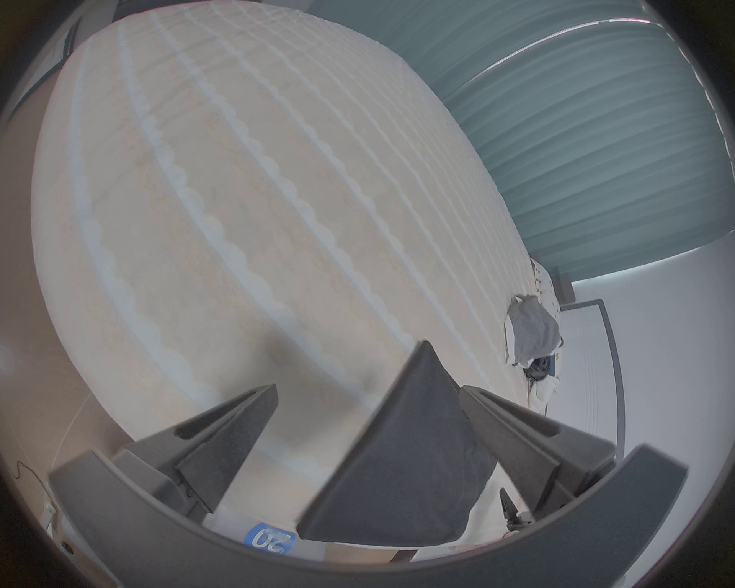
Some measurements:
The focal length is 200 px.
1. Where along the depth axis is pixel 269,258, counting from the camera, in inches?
Measured from the camera, pixel 269,258 is 6in away.
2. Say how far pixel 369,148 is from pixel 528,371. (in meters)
Pixel 369,148 and pixel 528,371 sit about 0.75m from each other.
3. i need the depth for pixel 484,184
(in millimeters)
In camera coordinates, pixel 484,184 has a depth of 681mm.
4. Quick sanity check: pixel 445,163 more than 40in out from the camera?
nope
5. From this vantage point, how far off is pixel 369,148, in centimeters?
The camera is separated from pixel 369,148 by 25cm.
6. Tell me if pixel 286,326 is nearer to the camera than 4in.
nope
